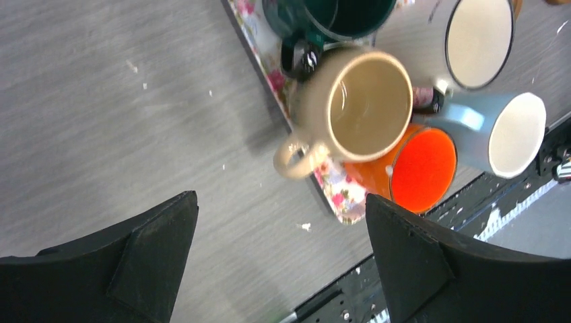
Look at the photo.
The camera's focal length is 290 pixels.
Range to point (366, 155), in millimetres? 246 millimetres
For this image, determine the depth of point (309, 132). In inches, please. 9.5 inches
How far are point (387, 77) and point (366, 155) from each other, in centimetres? 6.9 centimetres
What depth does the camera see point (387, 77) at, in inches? 9.7 inches
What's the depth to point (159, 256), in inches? 4.2 inches
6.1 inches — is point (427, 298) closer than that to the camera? yes
